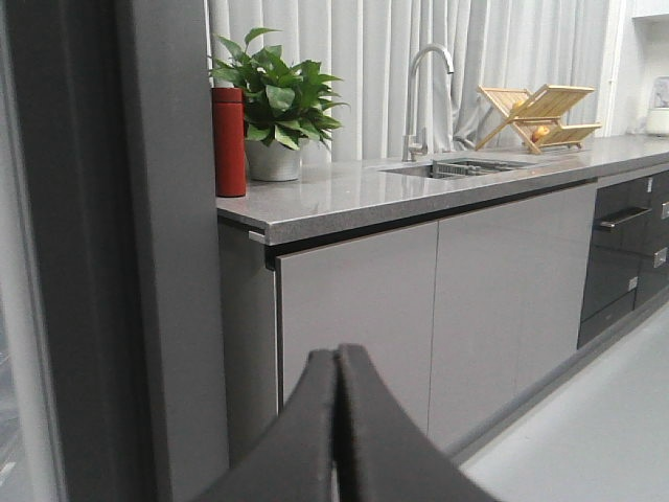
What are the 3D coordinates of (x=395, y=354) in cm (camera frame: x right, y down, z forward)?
(13.6, 27.1, 122.0)

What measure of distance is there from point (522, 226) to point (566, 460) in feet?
2.57

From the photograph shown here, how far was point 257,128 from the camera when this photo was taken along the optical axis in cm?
107.2

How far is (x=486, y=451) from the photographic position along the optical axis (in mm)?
1713

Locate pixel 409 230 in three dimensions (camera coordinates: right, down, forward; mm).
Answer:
(162, -22, 1168)

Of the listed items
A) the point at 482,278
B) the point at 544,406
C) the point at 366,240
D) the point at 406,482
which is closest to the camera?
the point at 406,482

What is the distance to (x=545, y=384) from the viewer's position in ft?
6.76

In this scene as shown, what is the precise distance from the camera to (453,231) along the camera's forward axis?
129.9 cm

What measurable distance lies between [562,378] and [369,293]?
1416 millimetres

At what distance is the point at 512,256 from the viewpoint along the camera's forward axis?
1.55 meters

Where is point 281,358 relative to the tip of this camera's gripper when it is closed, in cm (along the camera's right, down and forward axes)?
(-10.9, 19.3, 85.9)

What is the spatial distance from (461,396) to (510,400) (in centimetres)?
33.1

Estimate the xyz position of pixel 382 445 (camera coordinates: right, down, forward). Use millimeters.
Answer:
(6, 30, 75)

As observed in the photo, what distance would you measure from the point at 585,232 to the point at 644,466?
792 millimetres

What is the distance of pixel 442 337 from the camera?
135.3 centimetres

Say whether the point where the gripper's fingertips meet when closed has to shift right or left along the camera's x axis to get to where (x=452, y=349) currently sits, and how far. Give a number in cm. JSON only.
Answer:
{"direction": "right", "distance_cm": 31.0}

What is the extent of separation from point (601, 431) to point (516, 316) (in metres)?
0.57

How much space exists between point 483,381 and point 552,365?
20.17 inches

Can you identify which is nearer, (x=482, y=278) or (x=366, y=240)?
(x=366, y=240)

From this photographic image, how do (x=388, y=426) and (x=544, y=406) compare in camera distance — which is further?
(x=544, y=406)

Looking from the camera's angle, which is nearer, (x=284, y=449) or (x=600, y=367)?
(x=284, y=449)

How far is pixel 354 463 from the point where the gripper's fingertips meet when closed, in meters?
0.04

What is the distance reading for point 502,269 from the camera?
151.8 centimetres

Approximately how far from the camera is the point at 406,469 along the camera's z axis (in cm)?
7.0

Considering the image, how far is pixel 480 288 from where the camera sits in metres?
1.45

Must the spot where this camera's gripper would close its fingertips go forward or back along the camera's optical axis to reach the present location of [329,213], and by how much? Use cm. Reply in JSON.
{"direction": "forward", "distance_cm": 82.1}

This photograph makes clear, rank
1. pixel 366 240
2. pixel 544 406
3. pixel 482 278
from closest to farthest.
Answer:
pixel 366 240
pixel 482 278
pixel 544 406
